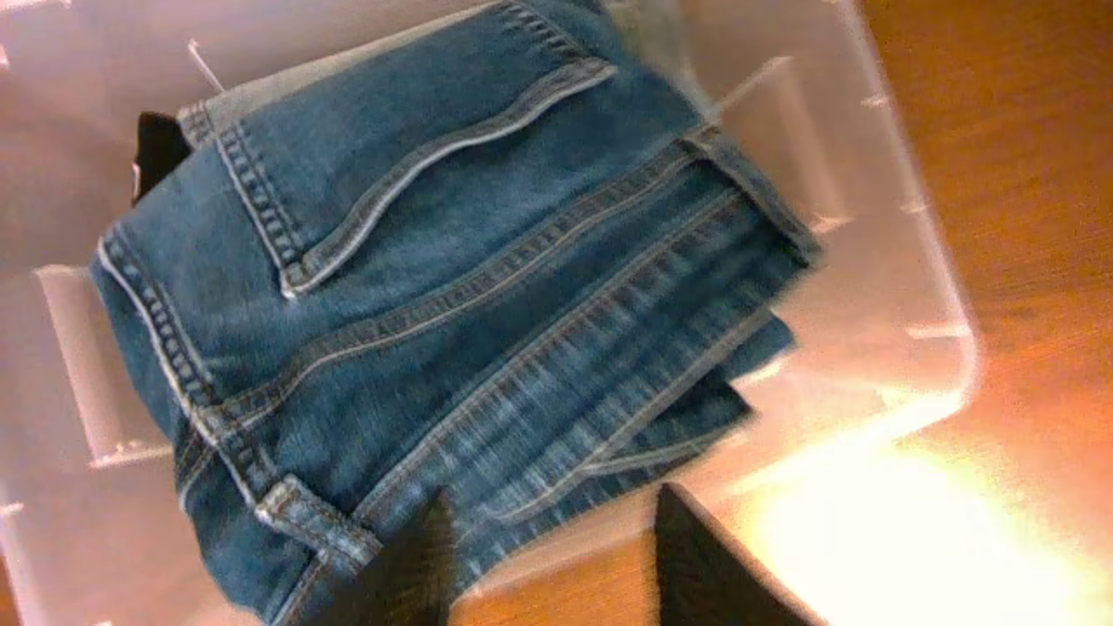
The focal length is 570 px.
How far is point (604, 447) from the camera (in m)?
0.20
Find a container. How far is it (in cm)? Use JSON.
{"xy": [98, 531], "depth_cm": 23.5}
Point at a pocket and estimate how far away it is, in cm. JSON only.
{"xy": [334, 148], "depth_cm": 21.9}
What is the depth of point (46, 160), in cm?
26.4
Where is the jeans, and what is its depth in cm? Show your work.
Pixel: (442, 279)
Endpoints: (156, 417), (762, 177)
Apparent size = sqrt((762 - 156)^2 + (417 - 177)^2) = 652 px
Actual size: about 24.7 cm
Distance = focal length * actual size / apparent size = 570 * 24.7 / 652 = 21.6 cm
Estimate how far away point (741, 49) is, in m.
0.39
